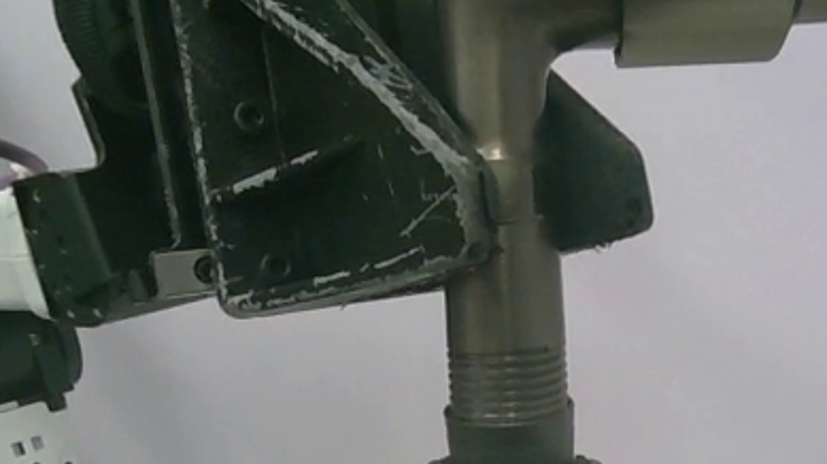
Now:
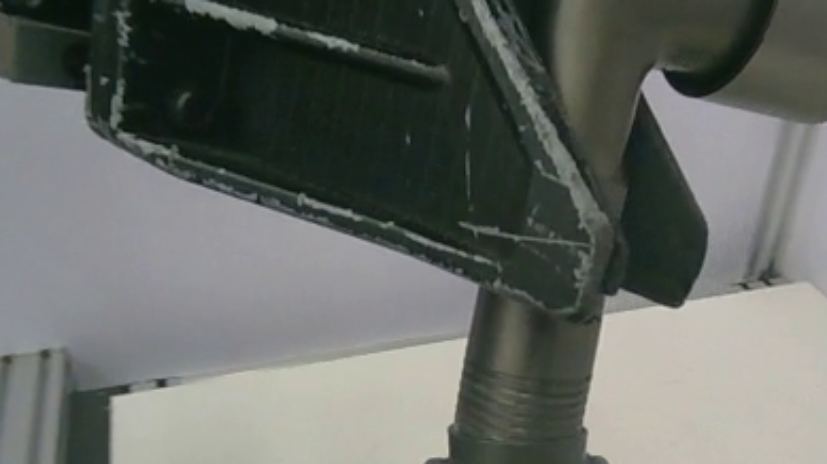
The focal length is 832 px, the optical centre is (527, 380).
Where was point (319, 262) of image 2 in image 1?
out of view
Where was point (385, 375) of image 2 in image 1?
out of view
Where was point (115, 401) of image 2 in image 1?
out of view
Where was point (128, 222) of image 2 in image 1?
out of view
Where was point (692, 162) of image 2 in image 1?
out of view
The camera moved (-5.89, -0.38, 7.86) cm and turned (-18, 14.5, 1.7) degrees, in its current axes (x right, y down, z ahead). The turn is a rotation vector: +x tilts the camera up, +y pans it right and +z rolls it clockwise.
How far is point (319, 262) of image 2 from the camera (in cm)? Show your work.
Same point in image 1: out of view, so can't triangulate
Depth ≈ 77.3 cm
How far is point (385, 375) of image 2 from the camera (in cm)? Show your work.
Same point in image 1: out of view, so can't triangulate
Depth ≈ 73.0 cm
